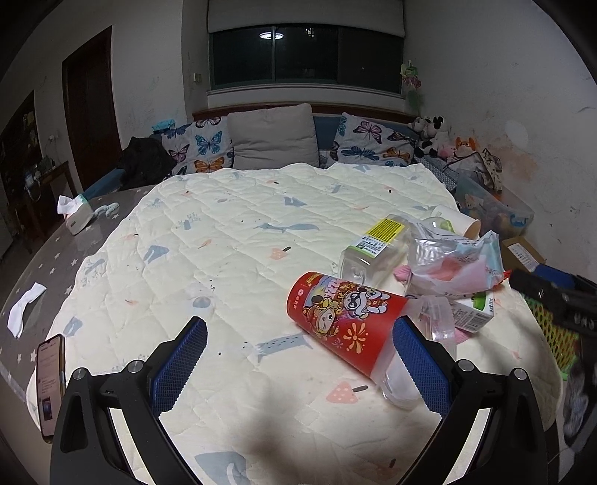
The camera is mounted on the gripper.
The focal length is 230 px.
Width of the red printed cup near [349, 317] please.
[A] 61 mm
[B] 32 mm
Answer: A
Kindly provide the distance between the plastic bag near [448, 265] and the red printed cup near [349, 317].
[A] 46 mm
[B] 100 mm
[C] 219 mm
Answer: B
